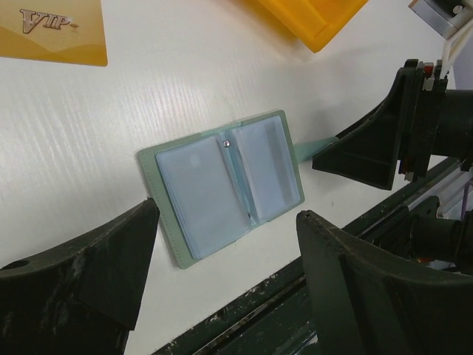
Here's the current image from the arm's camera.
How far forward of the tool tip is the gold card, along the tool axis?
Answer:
0.12 m.
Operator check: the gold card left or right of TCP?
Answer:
Left.
